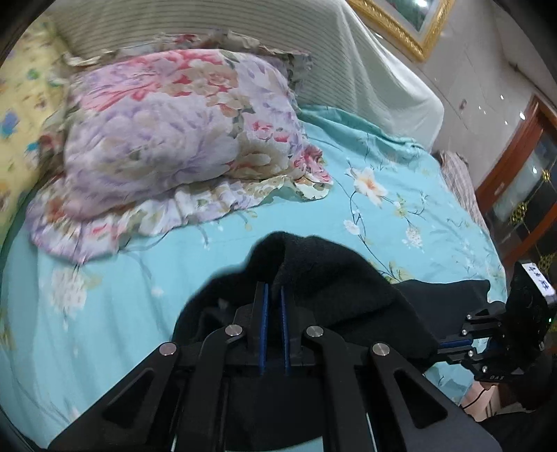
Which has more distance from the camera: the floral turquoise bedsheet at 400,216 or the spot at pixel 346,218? The floral turquoise bedsheet at 400,216
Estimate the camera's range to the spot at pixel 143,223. 0.208 metres
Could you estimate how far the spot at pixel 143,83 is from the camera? 0.179 metres
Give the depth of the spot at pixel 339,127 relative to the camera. 0.439 metres
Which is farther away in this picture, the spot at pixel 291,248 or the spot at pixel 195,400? The spot at pixel 291,248
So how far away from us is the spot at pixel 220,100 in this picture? 0.232 metres
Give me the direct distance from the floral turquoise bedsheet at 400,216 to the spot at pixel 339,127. 0.248 metres
